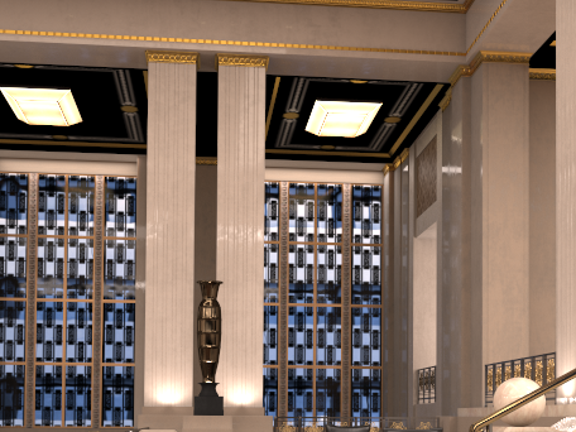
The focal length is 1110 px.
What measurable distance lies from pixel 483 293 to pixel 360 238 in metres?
8.37

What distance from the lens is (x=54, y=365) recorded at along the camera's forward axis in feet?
76.8

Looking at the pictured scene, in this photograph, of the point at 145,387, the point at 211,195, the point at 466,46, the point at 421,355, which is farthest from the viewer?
the point at 211,195

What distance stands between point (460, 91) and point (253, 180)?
11.5ft

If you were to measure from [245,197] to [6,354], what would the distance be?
351 inches

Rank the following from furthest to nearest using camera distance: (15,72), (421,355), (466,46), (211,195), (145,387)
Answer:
(211,195) → (421,355) → (15,72) → (466,46) → (145,387)

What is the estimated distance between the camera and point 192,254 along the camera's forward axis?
1663 centimetres

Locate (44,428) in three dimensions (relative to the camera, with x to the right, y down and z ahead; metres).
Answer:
(-4.87, 4.25, 22.19)

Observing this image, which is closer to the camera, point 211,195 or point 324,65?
point 324,65

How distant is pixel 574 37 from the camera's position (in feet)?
39.4

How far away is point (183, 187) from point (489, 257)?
4625 millimetres

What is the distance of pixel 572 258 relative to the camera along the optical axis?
11643 mm

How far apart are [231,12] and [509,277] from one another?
224 inches

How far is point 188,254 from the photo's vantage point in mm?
16629

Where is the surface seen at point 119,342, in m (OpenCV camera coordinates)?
(-3.56, 2.68, 23.58)

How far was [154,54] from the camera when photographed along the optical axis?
17105mm

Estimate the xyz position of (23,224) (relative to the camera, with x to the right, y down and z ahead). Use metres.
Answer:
(-5.54, 0.21, 23.88)

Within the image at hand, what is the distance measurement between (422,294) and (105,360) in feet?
22.6

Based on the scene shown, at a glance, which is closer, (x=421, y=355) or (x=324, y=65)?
(x=324, y=65)

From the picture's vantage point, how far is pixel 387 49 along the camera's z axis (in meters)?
17.2

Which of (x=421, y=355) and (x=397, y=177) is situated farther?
(x=397, y=177)

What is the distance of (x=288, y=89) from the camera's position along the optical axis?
19.4 meters

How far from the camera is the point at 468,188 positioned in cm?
1715
